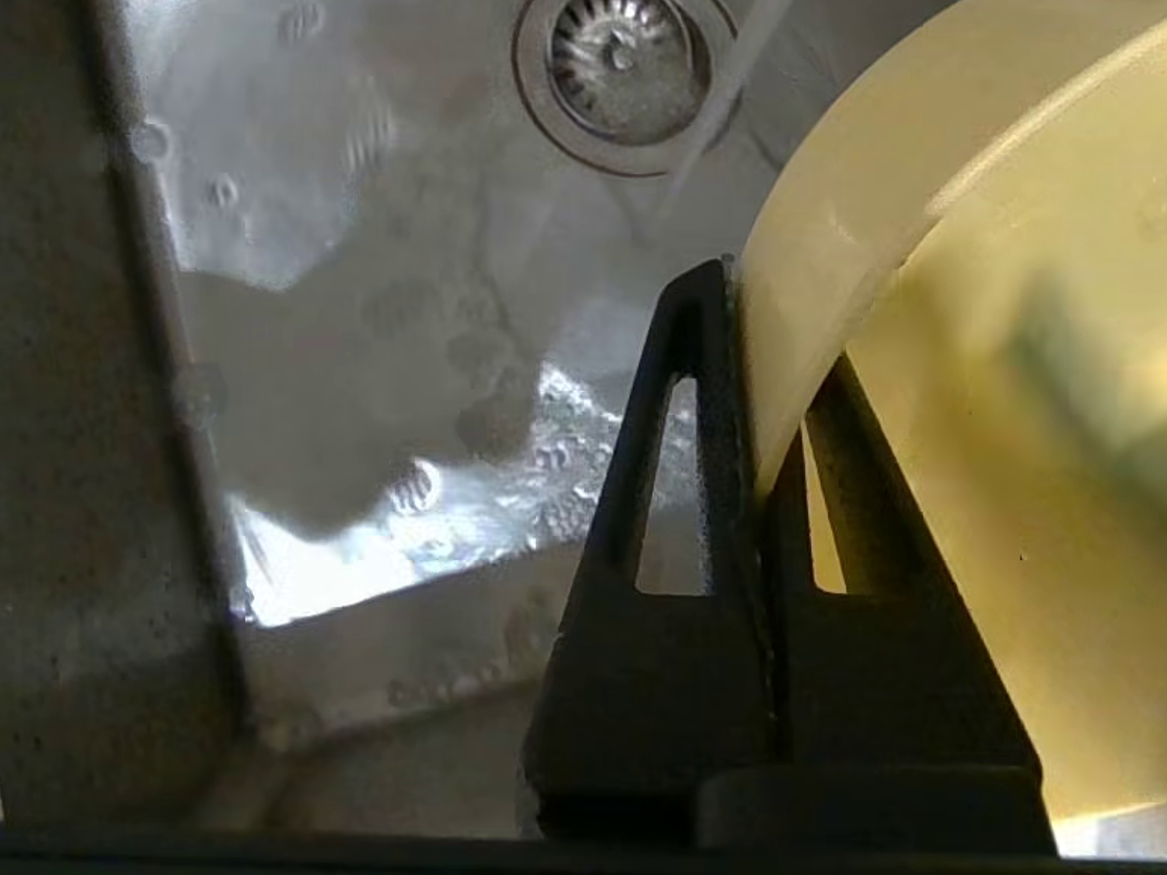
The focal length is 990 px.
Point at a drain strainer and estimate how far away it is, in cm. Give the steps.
Position in the image: (622, 40)
Endpoints: (522, 13), (703, 99)
Apparent size = √((703 − 522)² + (99 − 13)²) = 200 px
Actual size ≈ 10.0 cm
Distance from the camera = focal length × actual size ÷ apparent size = 990 × 10.0 ÷ 200 = 49.5 cm
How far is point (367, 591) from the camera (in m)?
0.435
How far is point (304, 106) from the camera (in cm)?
46.2
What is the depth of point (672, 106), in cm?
49.9
